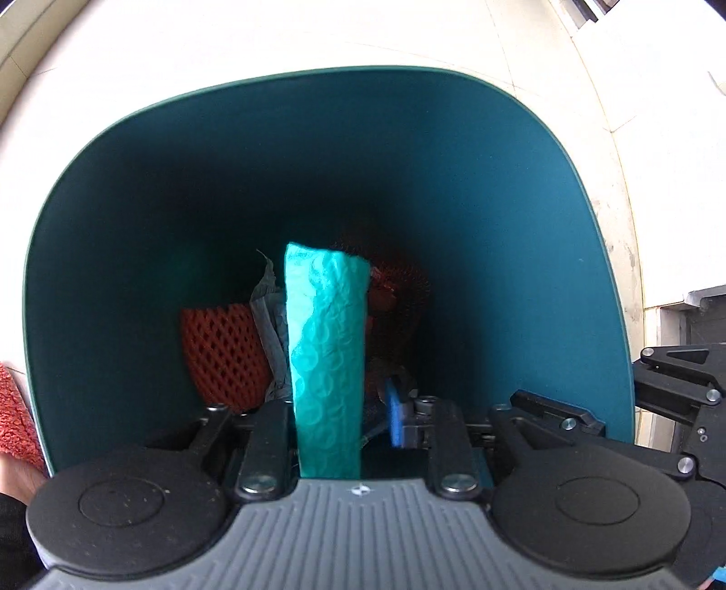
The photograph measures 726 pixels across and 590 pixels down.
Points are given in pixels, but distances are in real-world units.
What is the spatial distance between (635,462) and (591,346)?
3.29 inches

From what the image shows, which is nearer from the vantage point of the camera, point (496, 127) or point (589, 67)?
point (496, 127)

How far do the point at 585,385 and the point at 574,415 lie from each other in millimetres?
15

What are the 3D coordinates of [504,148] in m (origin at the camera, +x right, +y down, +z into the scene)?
(0.065, -0.073, 0.139)

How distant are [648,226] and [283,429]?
673mm

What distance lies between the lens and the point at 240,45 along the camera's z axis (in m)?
0.41

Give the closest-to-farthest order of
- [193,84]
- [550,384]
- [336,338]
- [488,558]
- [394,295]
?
[488,558]
[336,338]
[550,384]
[394,295]
[193,84]

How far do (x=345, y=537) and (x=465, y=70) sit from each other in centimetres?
63.0

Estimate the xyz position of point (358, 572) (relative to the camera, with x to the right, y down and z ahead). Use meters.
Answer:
(-0.001, 0.041, 0.039)

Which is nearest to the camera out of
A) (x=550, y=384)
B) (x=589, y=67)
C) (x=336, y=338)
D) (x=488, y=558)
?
(x=488, y=558)

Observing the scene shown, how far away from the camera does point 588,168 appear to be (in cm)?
48.0

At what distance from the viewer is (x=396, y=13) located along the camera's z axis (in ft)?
1.54

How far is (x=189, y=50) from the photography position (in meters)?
0.39

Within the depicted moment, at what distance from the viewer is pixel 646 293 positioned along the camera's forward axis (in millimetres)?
453

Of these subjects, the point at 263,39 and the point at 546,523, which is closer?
the point at 546,523

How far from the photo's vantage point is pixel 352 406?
3.86 inches

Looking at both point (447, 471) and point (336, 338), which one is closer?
point (447, 471)

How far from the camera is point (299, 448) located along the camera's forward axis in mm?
95

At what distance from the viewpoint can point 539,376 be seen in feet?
0.54

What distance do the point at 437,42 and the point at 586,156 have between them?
0.34m

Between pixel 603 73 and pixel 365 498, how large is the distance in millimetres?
904

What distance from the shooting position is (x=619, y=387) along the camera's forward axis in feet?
0.36

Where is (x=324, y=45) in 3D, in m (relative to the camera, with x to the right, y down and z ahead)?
(-0.070, -0.416, 0.430)
